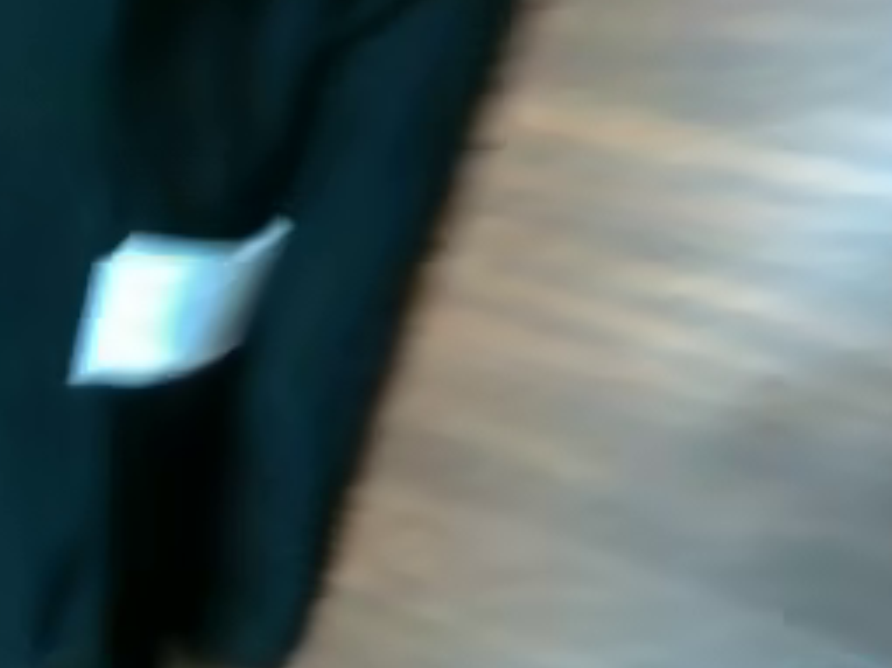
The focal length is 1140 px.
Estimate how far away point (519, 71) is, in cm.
21.6
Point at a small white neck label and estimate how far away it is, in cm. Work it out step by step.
Pixel: (176, 306)
Edges: (173, 235), (187, 374)
Size in the image = √((187 − 173)² + (374 − 235)²) = 140 px
True size ≈ 2.8 cm
Distance = focal length × true size ÷ size in the image = 1140 × 2.8 ÷ 140 = 22.8 cm
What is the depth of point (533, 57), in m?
0.215
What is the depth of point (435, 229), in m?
0.226
